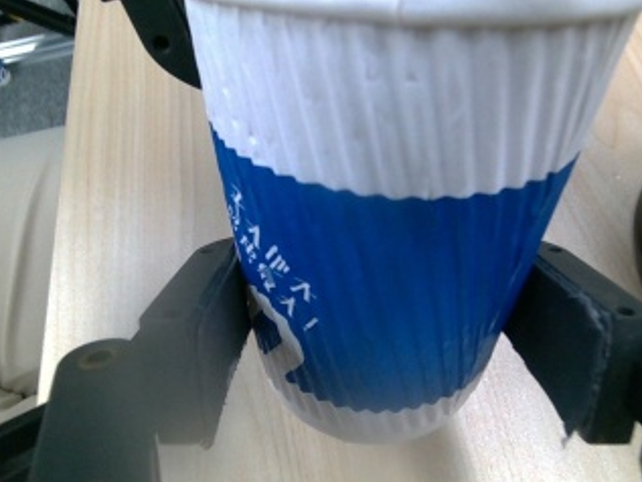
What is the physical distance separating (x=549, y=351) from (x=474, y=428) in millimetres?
73

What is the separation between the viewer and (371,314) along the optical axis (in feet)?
0.214

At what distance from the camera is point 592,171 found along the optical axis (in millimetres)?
173

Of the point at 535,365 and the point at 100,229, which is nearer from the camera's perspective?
the point at 535,365

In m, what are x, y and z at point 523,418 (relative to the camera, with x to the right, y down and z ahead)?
(0.066, 0.058, 0.141)

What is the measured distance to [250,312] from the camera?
90mm

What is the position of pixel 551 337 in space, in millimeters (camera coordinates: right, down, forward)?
(42, 18, 79)

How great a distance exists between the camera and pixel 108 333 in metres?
0.167

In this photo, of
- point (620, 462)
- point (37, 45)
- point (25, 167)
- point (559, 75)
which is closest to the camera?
point (559, 75)

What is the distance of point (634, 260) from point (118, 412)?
0.174m

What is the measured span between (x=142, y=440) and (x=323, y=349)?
31mm

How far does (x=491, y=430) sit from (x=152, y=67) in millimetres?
221

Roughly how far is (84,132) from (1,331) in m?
0.161

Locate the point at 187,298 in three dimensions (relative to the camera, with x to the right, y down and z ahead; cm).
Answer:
(-2.2, 1.0, 7.4)

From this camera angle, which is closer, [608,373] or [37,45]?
[608,373]

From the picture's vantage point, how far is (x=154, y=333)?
66 millimetres

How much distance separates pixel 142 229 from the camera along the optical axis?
0.184 meters

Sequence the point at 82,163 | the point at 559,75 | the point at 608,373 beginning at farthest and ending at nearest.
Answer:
the point at 82,163 → the point at 608,373 → the point at 559,75

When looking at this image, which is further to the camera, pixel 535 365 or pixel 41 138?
pixel 41 138

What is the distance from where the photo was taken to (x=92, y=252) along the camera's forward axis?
18.3cm

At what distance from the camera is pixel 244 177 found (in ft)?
0.199

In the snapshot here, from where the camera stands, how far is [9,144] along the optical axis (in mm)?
323

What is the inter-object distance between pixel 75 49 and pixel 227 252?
0.708 ft
